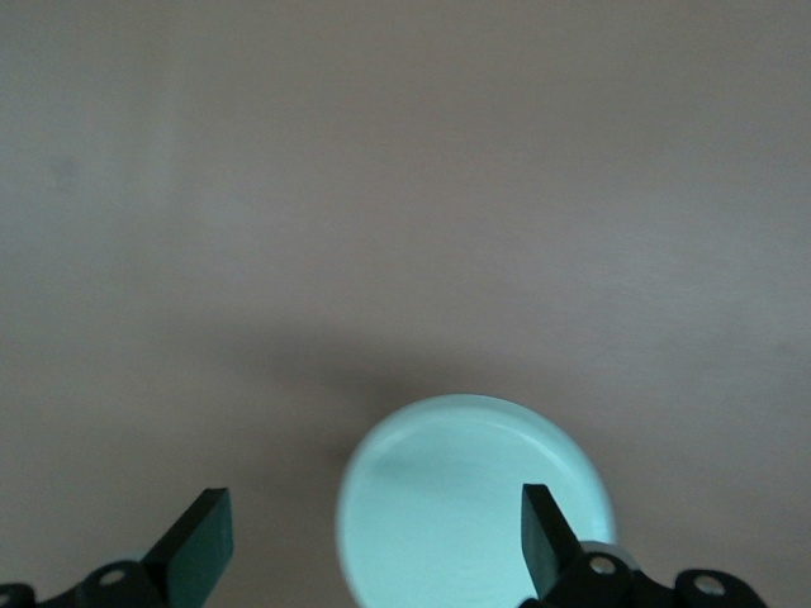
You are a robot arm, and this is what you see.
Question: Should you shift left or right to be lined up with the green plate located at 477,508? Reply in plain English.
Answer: Easy: right.

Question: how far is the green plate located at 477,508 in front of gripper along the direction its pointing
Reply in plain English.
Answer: I'd say 13.1 cm.

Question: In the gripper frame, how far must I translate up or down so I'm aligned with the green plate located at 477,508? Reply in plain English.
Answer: Just 7.2 cm down.

